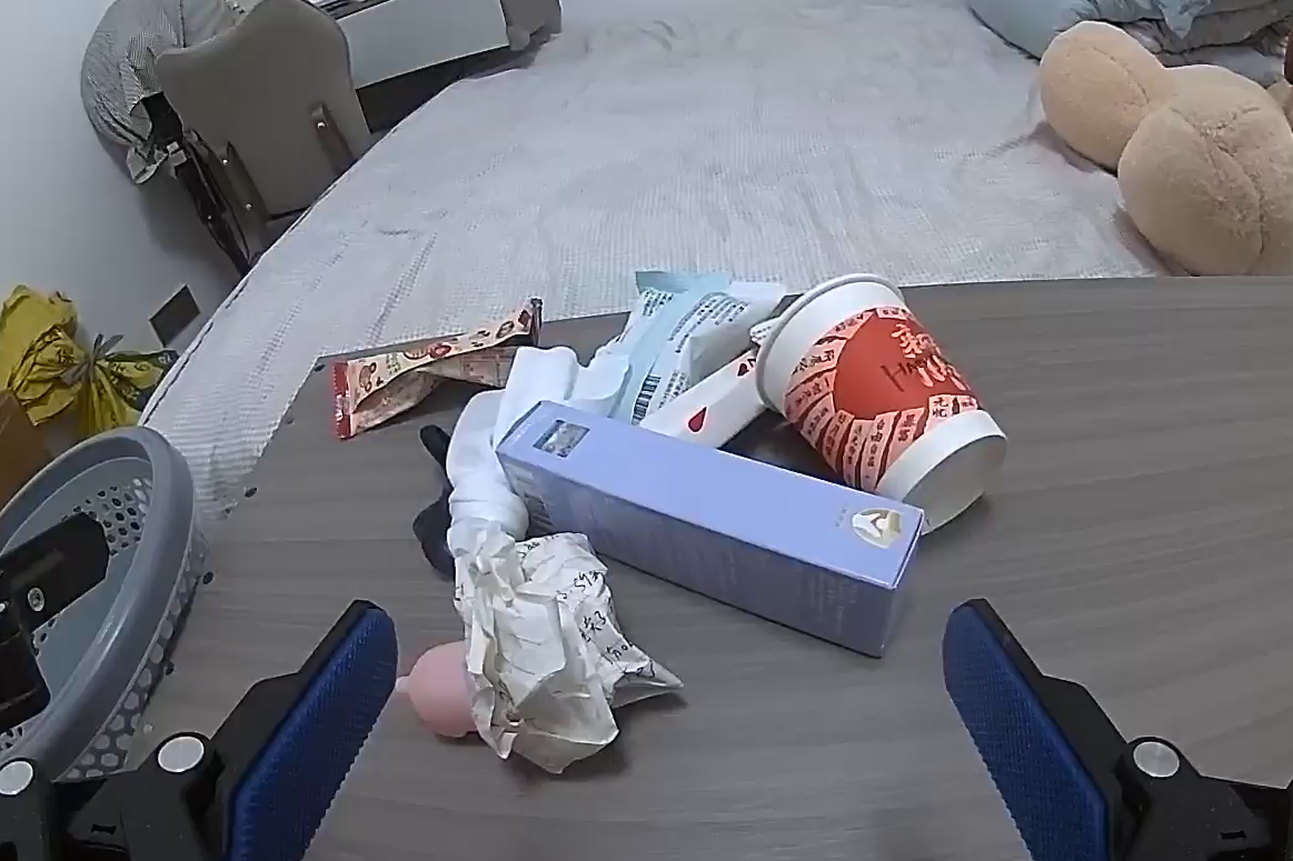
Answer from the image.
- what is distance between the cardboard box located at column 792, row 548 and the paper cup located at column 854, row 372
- Straight line: 0.068 m.
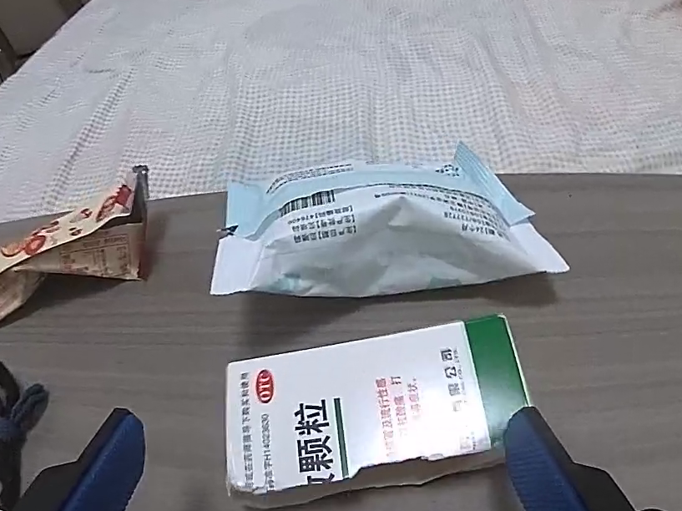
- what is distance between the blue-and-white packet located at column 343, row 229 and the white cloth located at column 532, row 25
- Straight line: 0.482 m.
